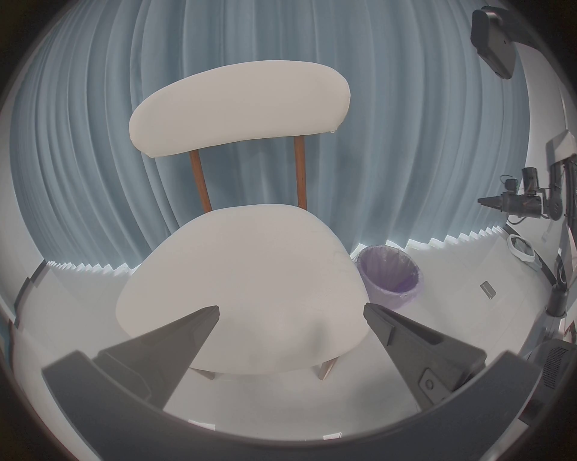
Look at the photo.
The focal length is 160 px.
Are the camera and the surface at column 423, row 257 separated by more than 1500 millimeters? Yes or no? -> no
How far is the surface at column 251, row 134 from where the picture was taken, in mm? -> ~341 millimeters
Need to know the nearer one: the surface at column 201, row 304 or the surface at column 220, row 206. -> the surface at column 201, row 304
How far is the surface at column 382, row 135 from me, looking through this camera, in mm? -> ~526 millimeters
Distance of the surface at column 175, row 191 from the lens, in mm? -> ~506 millimeters
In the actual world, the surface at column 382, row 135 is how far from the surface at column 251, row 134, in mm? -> ~544 millimeters
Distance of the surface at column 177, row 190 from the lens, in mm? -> ~507 millimeters
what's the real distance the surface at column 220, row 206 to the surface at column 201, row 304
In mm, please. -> ~445 millimeters
